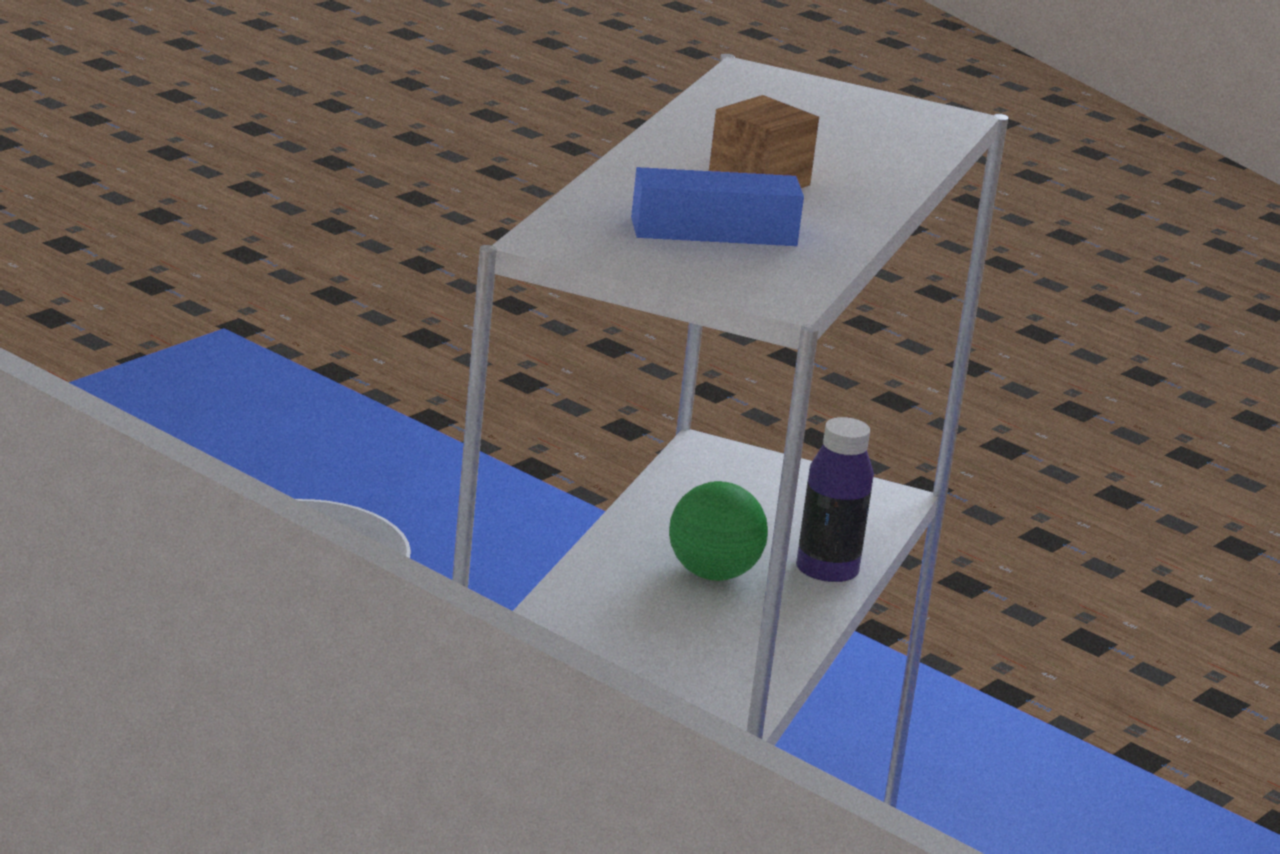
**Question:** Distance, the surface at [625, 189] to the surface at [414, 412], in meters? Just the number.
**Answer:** 3.05

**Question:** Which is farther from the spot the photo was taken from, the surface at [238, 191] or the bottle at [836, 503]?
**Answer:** surface at [238, 191]

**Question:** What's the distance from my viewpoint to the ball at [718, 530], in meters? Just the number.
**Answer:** 2.00

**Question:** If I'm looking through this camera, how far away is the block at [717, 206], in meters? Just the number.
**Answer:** 1.81

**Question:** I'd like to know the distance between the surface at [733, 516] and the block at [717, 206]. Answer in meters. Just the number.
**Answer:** 0.28

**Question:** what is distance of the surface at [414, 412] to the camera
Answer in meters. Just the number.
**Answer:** 4.90

